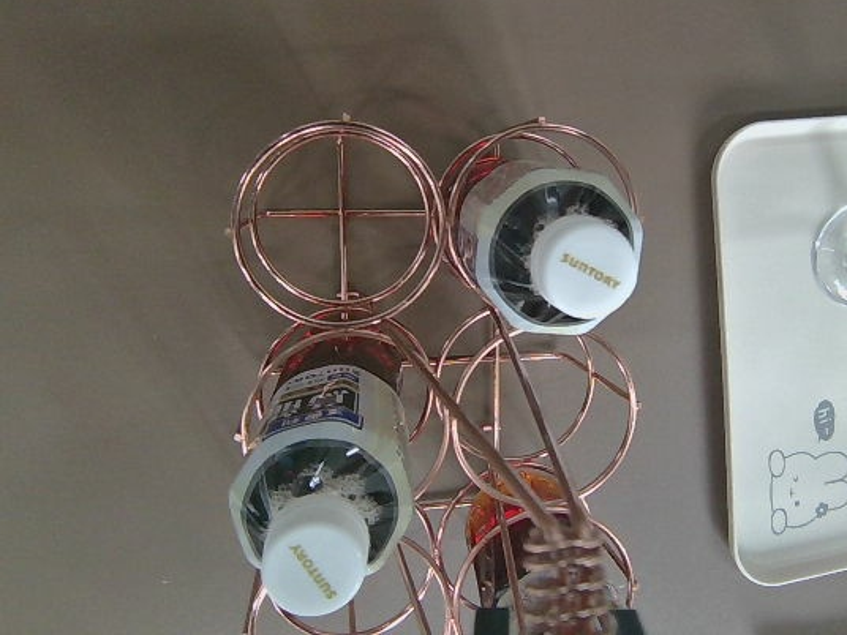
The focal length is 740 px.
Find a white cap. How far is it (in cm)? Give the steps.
Pixel: (313, 563)
Edge pixels: (263, 555), (367, 555)
Size in pixels = 367 - 263 = 104 px
Real size ~ 3.0 cm
Distance = focal length * real size / size in pixels = 740 * 3.0 / 104 = 21.3 cm
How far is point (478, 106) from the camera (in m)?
0.43
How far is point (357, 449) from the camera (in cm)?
25.3
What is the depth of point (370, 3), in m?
0.41
